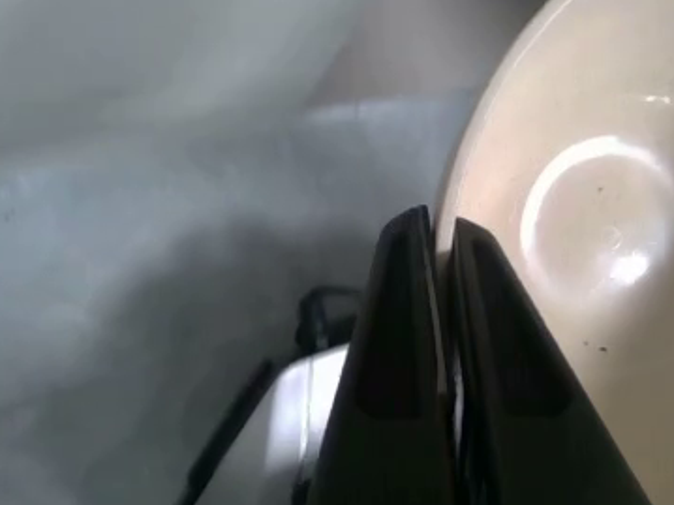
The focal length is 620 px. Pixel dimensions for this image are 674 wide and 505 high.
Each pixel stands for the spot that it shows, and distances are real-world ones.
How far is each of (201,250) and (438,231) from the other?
0.603 metres

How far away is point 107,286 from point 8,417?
16.3 cm

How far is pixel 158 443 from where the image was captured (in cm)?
69.2

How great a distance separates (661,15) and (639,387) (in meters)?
0.097

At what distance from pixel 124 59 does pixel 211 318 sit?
1.256ft

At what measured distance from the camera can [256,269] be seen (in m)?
0.709

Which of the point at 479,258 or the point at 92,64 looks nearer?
the point at 479,258

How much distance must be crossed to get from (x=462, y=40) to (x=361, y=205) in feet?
0.735

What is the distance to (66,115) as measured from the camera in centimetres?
43.3

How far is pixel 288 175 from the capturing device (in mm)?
716

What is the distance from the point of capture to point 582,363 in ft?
0.532

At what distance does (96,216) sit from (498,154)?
0.594 meters

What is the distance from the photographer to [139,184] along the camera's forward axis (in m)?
0.666

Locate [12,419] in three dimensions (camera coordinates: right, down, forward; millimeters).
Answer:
(-329, 171, 645)

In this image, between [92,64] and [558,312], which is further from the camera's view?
[92,64]

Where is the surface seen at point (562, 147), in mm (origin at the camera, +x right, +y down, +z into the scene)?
(60, -28, 156)

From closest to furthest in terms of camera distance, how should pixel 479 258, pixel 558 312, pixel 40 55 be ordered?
pixel 479 258
pixel 558 312
pixel 40 55

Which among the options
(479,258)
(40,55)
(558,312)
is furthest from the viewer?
(40,55)

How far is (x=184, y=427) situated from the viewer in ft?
2.291

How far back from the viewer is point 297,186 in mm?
720

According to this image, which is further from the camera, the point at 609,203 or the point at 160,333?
the point at 160,333

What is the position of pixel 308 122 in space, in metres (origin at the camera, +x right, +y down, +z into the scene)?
(-0.031, -0.151, 0.721)

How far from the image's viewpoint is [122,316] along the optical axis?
66.9 cm
